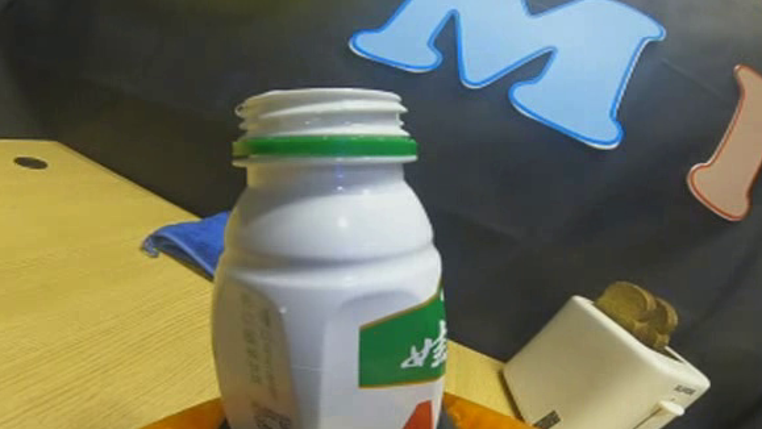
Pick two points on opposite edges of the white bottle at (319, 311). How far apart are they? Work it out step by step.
Real size ≈ 5.1 cm
Edges: (213, 311), (442, 311)
Apparent size = 442 − 213 = 229 px
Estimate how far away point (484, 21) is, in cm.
40.8
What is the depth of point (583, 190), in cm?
43.5
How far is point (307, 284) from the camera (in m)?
0.08
